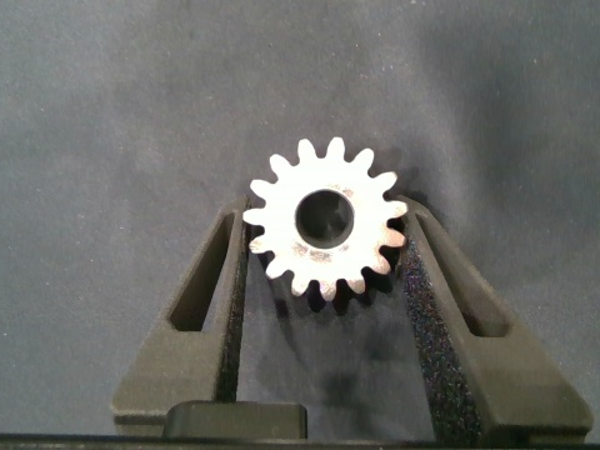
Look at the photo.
(1) Work out which of the spot at [230, 415] and the gear @ [325, 220] is closer to the camera.
Solution: the spot at [230, 415]
(2) How far off is the spot at [471, 394] from whoever took this picture?
Solution: 69 millimeters
(3) Give me the depth of the spot at [310, 315].
Solution: 133 millimeters
(4) depth from camera for the spot at [156, 150]
Solution: 132 millimeters
(5) Please report the distance between the lens and the spot at [191, 34].
Solution: 128 millimeters
(6) What's the camera's distance to the spot at [334, 103]?
Solution: 127 millimeters
(7) Measure the straight-line distance from the spot at [471, 394] to the gear @ [325, 220].
Solution: 66 millimeters
